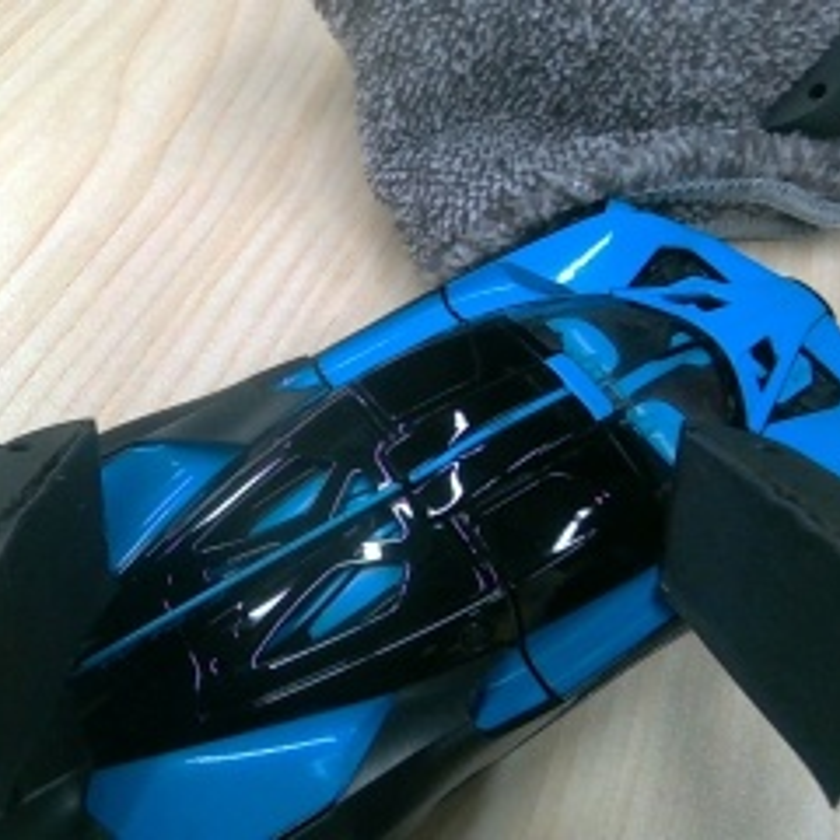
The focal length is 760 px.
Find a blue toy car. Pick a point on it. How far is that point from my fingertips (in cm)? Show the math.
Where the fingertips would meet: at (376, 470), depth ≈ 11.4 cm
Blue toy car: at (386, 512), depth ≈ 8.8 cm
Forward = object depth − fingertip depth = 8.8 − 11.4 = -2.6 cm
Right of the fingertips ≈ -0.1 cm
Down from the fingertips ≈ 0.3 cm
Total distance = √(forward² + right² + down²) = √((-2.6)² + (-0.1)² + 0.3²) = 2.6 cm
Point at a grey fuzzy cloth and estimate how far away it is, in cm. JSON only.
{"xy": [544, 106], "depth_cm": 14.3}
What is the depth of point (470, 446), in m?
0.091
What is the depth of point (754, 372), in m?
0.120
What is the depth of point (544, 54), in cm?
13.9
